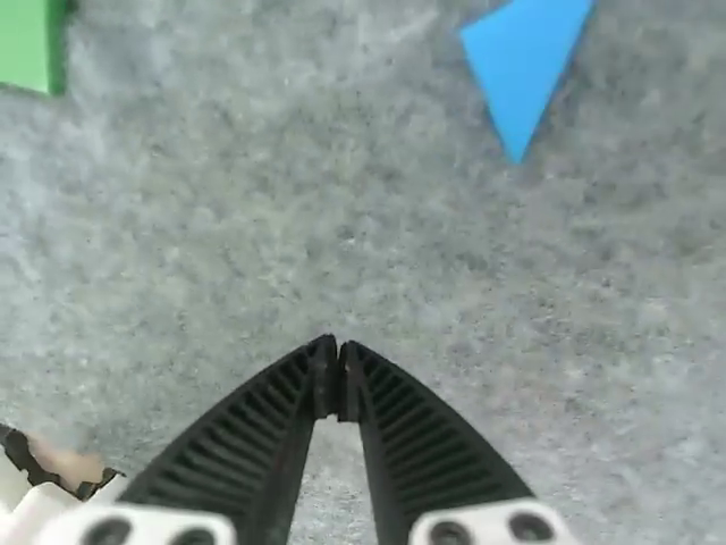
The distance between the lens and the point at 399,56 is 0.13 m.
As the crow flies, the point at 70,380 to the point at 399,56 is 0.16 m.
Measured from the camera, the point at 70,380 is 0.19 m away.
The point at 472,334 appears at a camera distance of 0.17 m.
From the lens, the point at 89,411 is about 0.19 m away.
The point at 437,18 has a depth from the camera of 0.12 m.
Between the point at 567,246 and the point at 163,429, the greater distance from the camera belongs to the point at 163,429.
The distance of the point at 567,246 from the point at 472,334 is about 0.04 m.
